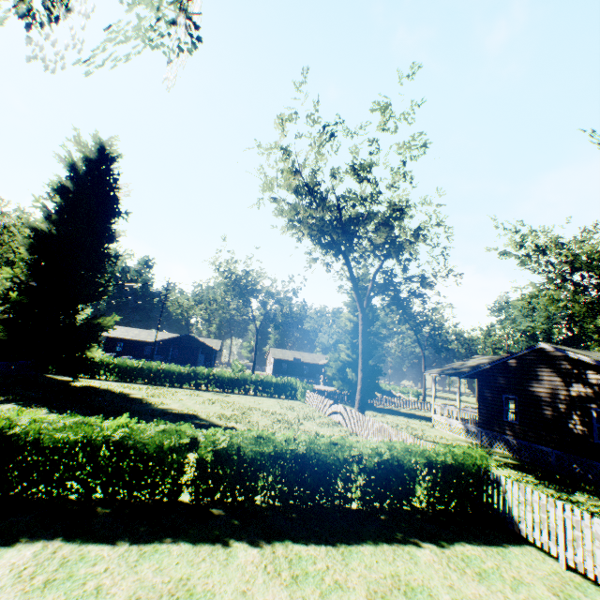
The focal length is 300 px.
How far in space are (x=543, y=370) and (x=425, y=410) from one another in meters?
22.8

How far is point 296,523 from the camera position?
292 inches

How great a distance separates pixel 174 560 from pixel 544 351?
20461 millimetres

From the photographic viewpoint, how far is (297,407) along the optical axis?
89.0 feet

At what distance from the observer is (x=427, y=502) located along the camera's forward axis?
833 centimetres

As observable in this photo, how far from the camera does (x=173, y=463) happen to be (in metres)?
7.86

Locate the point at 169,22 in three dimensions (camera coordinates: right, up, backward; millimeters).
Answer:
(-4026, 8527, -9234)

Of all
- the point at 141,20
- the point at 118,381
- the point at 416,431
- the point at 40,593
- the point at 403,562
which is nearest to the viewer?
the point at 40,593

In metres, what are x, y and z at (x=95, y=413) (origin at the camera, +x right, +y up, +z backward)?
(-10.33, -5.74, -15.12)

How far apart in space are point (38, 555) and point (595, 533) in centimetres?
1104

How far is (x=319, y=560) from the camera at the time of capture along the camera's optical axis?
612 centimetres

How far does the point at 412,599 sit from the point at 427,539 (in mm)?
2443

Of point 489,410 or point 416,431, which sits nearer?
point 489,410

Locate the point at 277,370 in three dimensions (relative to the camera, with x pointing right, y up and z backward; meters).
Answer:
(-5.06, -15.59, -66.06)

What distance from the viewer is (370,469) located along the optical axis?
830 cm

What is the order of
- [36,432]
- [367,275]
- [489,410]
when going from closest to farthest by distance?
1. [36,432]
2. [489,410]
3. [367,275]

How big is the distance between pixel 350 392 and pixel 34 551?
104 ft

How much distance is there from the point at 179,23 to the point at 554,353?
23.2m

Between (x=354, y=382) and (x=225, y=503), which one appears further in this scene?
(x=354, y=382)

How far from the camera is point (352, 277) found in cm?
2411

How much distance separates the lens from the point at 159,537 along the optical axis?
6184 millimetres

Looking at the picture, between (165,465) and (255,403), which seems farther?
(255,403)

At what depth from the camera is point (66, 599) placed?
446 cm
